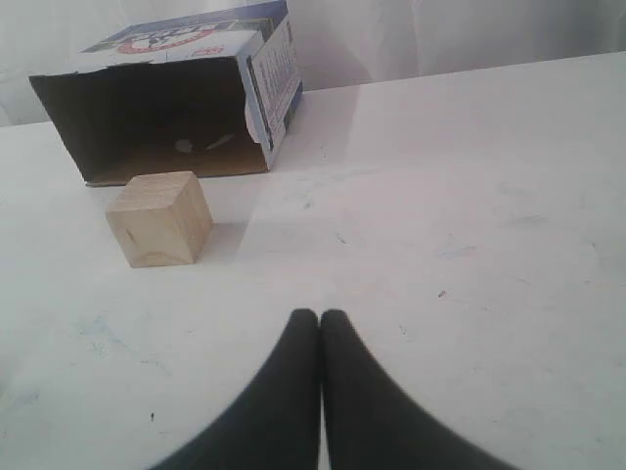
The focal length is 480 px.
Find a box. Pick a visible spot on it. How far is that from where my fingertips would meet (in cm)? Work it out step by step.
Where the fingertips would meet: at (318, 351), depth ≈ 12.0 cm
Box: at (182, 92), depth ≈ 69.5 cm
Ahead = object depth - fingertip depth = 69.5 - 12.0 = 57.5 cm
Right of the fingertips ≈ -18.7 cm
Down from the fingertips ≈ -21.0 cm
Distance = sqrt(ahead^2 + right^2 + down^2) = sqrt(57.5^2 + (-18.7)^2 + (-21.0)^2) = 64.0 cm
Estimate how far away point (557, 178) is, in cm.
43.0
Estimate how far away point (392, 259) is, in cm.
38.0
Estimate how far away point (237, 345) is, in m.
0.334
